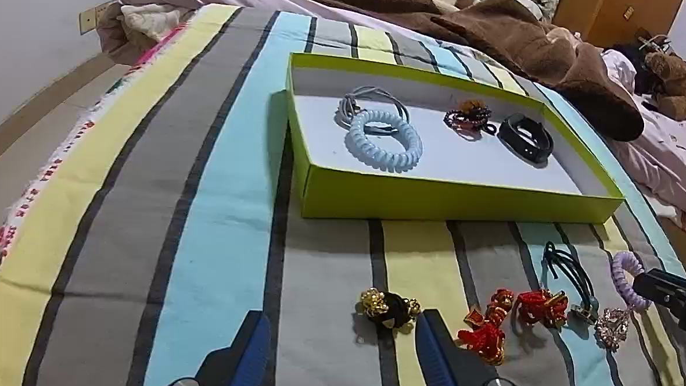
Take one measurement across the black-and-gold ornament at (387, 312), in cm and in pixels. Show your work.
Actual span ≈ 1.6 cm
Endpoints: (383, 327), (393, 293)
Span in pixels = √((393 − 383)² + (327 − 293)²) = 35 px
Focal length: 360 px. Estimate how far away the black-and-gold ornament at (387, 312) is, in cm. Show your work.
Depth = focal length × actual span / span in pixels = 360 × 1.6 / 35 = 16.5 cm
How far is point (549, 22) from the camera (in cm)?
192.8
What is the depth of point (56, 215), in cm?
14.6
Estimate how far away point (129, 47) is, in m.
0.564
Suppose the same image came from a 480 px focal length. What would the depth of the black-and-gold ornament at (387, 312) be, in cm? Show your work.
Depth = focal length × actual span / span in pixels = 480 × 1.6 / 35 = 21.9 cm
